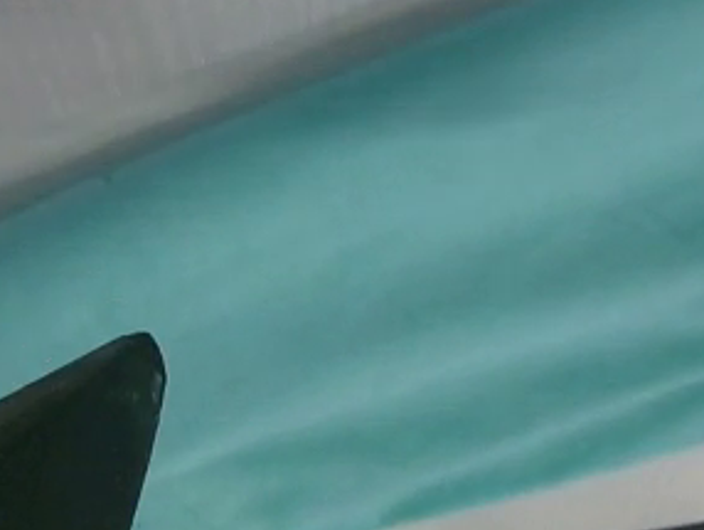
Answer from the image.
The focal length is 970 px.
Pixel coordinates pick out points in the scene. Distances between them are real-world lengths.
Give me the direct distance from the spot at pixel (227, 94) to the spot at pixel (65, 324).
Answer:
It comes to 7.8 cm.
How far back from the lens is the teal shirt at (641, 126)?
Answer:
The depth is 19.7 cm.
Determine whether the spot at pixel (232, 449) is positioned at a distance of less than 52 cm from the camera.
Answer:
Yes.
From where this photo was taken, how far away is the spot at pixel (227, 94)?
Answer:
That's 18.1 cm.
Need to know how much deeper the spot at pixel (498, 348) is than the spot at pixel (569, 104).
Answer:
6.1 cm.
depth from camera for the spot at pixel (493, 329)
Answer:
Close to 24.6 cm.
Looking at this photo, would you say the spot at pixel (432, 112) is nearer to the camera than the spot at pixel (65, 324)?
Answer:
Yes.
